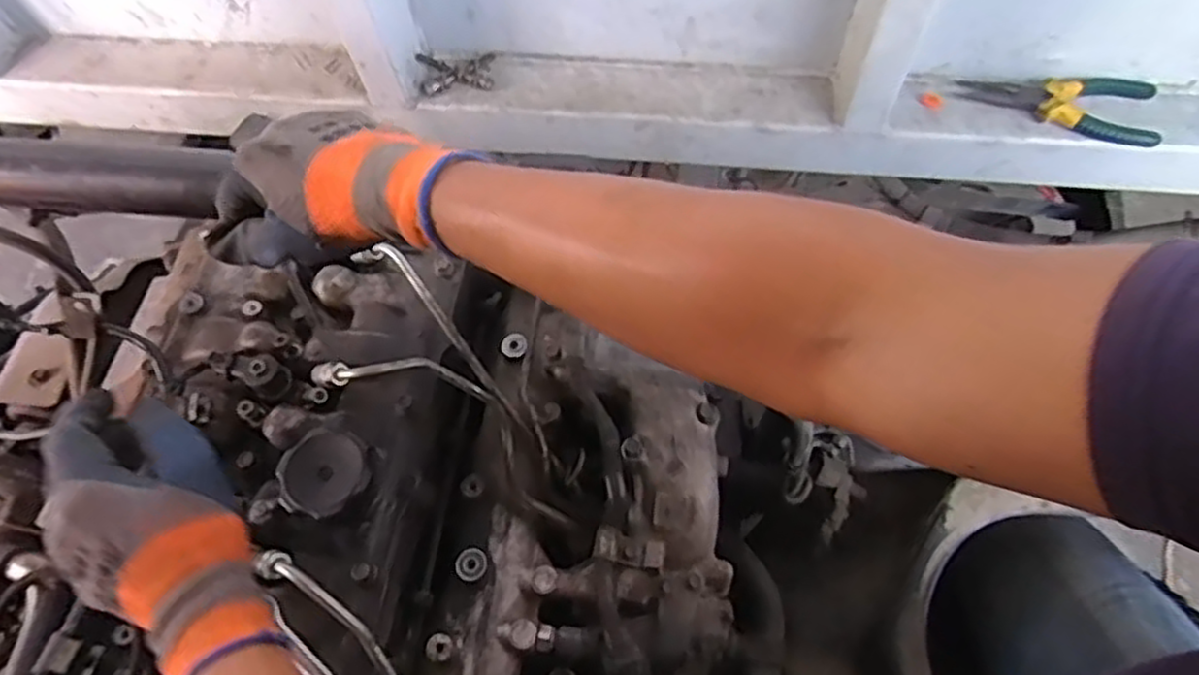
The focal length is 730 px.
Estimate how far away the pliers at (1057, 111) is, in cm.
72.2
